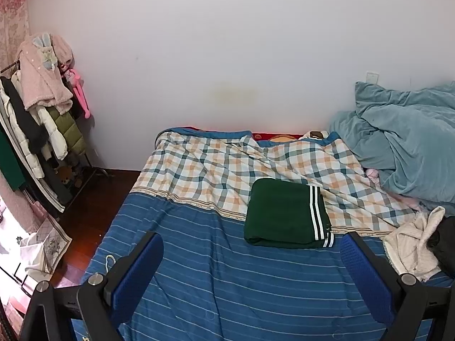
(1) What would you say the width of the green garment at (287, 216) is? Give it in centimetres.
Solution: 29.9 cm
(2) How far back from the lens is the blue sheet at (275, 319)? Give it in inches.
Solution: 21.2 in
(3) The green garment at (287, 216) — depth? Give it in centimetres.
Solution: 76.3 cm
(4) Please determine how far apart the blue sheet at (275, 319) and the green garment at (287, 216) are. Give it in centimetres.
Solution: 36.4 cm
